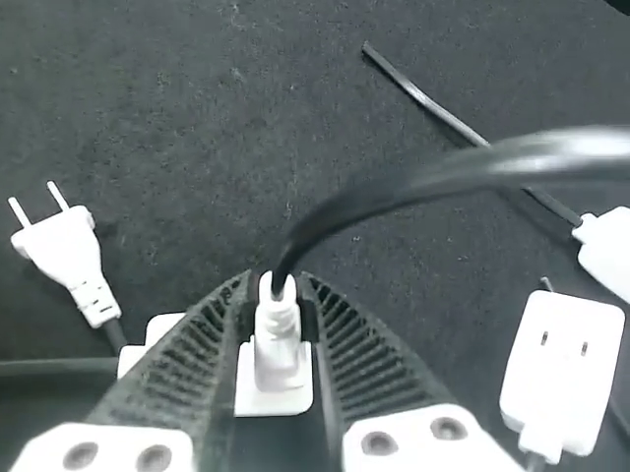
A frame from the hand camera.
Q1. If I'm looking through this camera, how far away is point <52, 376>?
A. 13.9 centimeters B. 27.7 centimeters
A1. A

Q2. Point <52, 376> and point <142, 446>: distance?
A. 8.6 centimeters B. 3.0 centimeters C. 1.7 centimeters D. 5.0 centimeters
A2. A

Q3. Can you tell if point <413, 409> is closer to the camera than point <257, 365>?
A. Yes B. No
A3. A

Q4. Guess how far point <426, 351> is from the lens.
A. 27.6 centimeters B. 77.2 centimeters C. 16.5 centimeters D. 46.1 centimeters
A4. C

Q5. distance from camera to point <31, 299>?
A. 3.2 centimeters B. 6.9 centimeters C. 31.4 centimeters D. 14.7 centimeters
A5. D

